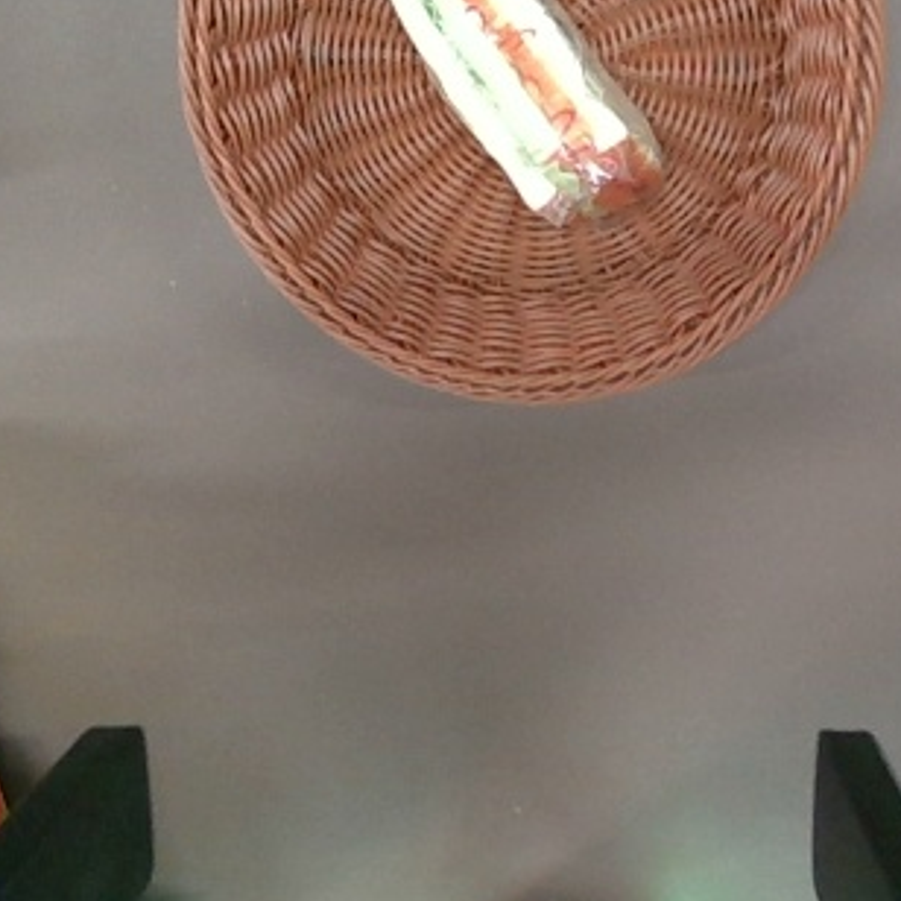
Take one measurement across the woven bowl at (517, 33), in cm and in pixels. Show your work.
Actual span: about 28.7 cm
Edge pixels: (182, 33), (881, 33)
Span in pixels = 881 - 182 = 699 px
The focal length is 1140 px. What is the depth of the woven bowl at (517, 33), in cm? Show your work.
Distance = focal length * actual span / span in pixels = 1140 * 28.7 / 699 = 46.8 cm
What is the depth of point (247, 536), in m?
0.609
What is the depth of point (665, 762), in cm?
65.0
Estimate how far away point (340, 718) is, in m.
0.647
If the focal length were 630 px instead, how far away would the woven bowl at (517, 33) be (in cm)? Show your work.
Distance = focal length * actual span / span in pixels = 630 * 28.7 / 699 = 25.9 cm
